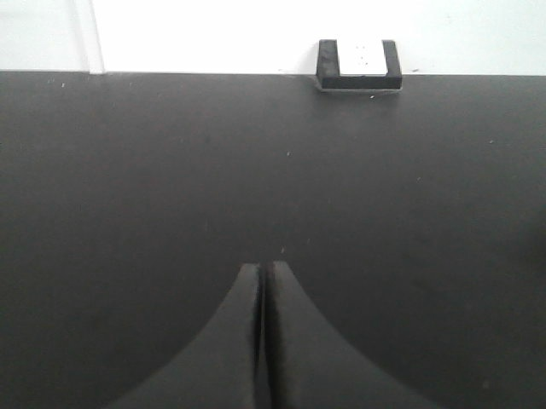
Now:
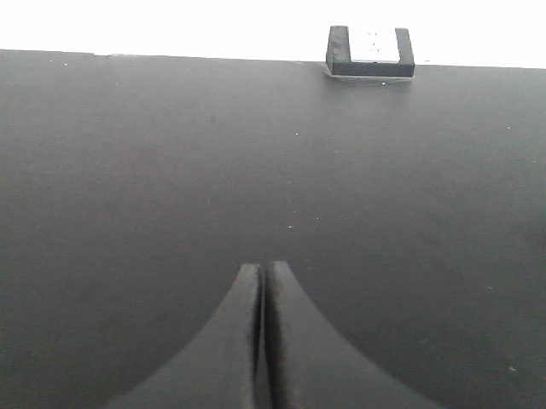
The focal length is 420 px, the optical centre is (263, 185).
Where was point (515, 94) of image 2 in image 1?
[500, 104]
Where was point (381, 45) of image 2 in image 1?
[369, 58]
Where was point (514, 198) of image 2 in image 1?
[494, 215]
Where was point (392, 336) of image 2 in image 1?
[377, 358]
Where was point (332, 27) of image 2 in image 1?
[321, 41]
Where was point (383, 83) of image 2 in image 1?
[371, 96]
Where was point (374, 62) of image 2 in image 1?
[363, 76]
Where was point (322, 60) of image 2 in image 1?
[313, 72]
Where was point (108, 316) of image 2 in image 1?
[114, 346]
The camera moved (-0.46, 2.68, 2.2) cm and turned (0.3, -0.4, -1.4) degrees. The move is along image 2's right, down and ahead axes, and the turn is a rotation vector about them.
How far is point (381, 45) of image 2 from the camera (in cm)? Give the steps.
Match in image 1: (369, 58)
Lens distortion: small
Without the rotation = (369, 58) rotated by (-0.3, 0.4, 1.4) degrees = (375, 63)
Disparity in y = 63 - 45 = 18 px
Pixels from centre = 63 - 185 = -122 px
Depth = (focal length * move down - pixels from centre * move ahead) / disparity = (420 * 2.68 - (-122) * 2.2) / 18 = (1125.6 - (-268.4)) / 18 = 1394 / 18 = 77.4 cm
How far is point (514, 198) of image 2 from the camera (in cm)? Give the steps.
Match in image 1: (494, 215)
Lens distortion: small
Without the rotation = (494, 215) rotated by (-0.3, 0.4, 1.4) degrees = (497, 223)
Disparity in y = 223 - 198 = 25 px
Pixels from centre = 223 - 185 = 38 px
Depth = (focal length * move down - pixels from centre * move ahead) / disparity = (420 * 2.68 - 38 * 2.2) / 25 = (1125.6 - 83.6) / 25 = 1042 / 25 = 41.7 cm
